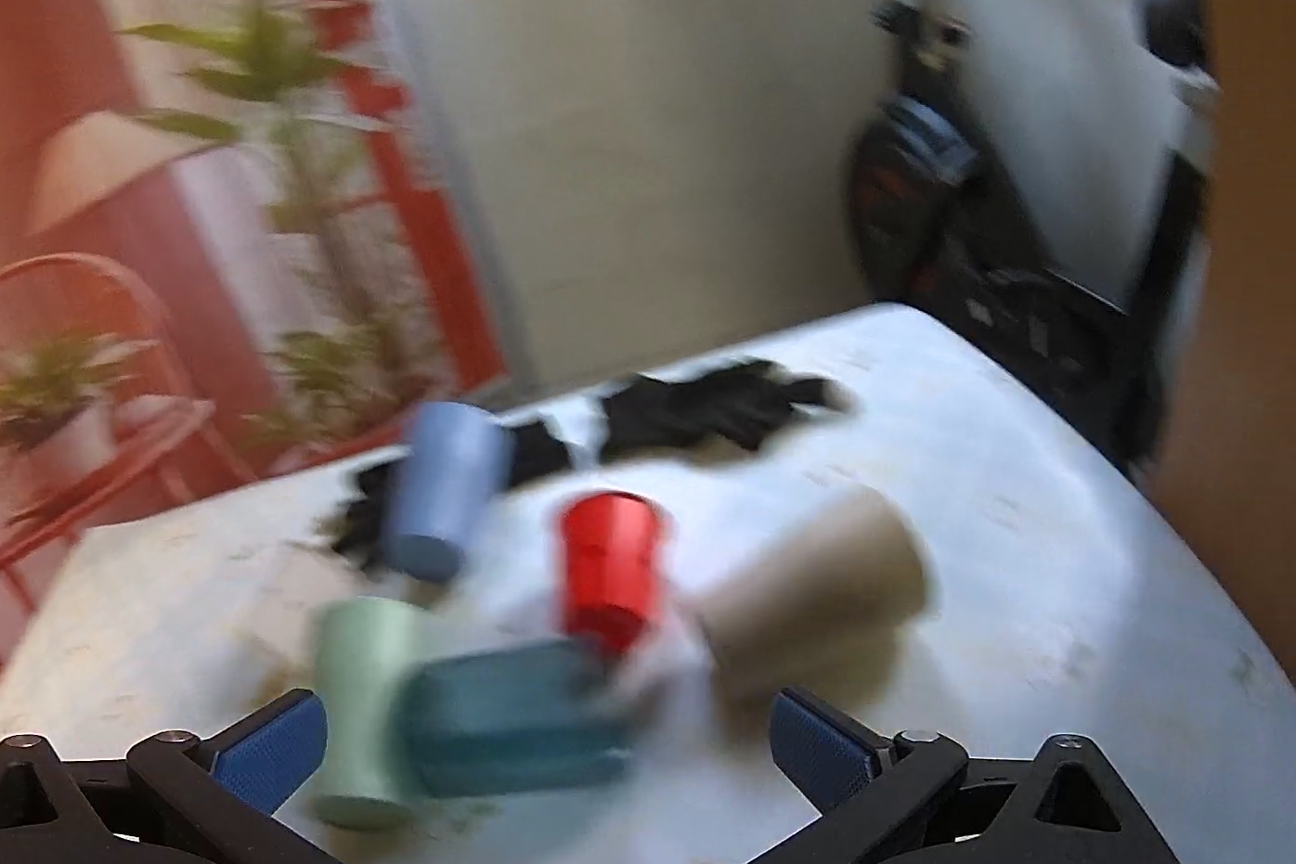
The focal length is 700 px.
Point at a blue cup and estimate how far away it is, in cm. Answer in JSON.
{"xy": [446, 500], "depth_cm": 42.4}
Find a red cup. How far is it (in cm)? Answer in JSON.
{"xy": [613, 570], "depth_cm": 34.4}
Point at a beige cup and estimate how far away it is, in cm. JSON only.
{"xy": [822, 598], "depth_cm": 28.6}
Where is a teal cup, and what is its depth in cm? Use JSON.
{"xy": [515, 714], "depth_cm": 28.5}
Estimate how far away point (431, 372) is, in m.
1.154
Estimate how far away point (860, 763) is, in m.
0.092
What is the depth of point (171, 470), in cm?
94.2
